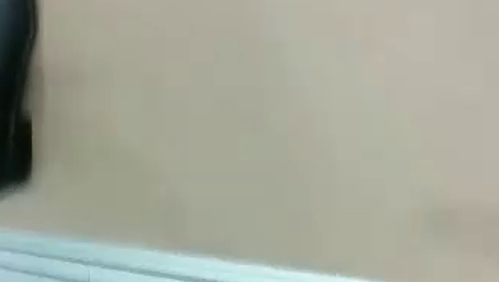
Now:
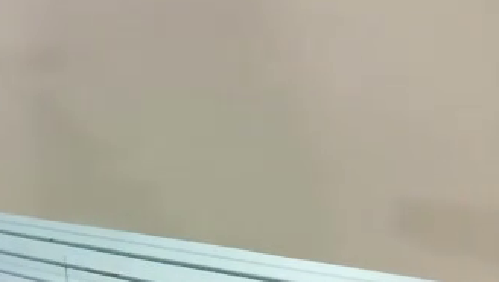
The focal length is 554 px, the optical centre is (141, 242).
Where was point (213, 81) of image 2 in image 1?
[213, 103]
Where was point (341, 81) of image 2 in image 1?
[332, 97]
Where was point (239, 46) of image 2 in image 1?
[235, 68]
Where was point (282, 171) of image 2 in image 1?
[280, 187]
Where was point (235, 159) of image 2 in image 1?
[236, 177]
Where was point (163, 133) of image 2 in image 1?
[169, 154]
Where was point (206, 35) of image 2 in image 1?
[203, 59]
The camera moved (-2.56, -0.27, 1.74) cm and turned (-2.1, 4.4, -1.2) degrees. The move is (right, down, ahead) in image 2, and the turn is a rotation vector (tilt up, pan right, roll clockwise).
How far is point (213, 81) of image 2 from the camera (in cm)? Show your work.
In image 1: (213, 103)
Lens distortion: too large to triangulate
Estimated depth: about 36.4 cm
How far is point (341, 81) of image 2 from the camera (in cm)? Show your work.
In image 1: (332, 97)
Lens distortion: too large to triangulate
Estimated depth: about 31.5 cm
